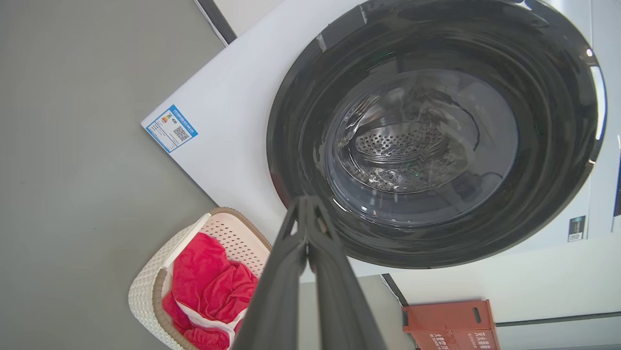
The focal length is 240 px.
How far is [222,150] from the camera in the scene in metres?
0.49

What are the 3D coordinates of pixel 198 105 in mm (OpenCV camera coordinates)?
(-202, -118, 440)

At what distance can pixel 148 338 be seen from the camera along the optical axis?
0.39 m

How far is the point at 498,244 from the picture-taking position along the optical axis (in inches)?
15.74

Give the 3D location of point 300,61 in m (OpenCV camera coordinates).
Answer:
(-0.011, -0.148, 0.329)

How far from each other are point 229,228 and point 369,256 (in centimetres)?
29.6

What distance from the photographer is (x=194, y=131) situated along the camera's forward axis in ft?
1.56

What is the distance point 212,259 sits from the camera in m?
0.49

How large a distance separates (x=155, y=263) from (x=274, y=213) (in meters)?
0.25

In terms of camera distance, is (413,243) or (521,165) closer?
(521,165)

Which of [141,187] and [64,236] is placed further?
[141,187]

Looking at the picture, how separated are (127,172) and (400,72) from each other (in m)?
0.52

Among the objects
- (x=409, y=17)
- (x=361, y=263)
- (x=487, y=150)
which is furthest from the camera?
(x=361, y=263)

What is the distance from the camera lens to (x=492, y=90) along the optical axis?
0.31 meters

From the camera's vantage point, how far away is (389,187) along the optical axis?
0.48 metres

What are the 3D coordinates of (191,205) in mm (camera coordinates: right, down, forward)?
(-264, 84, 541)

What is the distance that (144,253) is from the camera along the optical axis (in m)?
0.43

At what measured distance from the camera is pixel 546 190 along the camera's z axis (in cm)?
33.7

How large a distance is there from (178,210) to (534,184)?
64.6 centimetres

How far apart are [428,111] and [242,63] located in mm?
304

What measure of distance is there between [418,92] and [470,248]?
0.976 ft

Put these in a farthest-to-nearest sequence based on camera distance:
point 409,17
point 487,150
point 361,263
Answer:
point 361,263 → point 487,150 → point 409,17

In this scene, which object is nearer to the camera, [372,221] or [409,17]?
[409,17]
